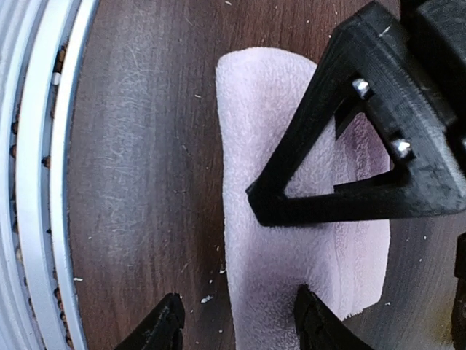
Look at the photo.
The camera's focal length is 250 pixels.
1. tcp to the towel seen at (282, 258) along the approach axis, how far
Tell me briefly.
1.4 centimeters in the pointing direction.
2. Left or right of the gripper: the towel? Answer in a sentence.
I'd say right.
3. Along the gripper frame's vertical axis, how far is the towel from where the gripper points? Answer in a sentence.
Go 1.4 centimeters up.
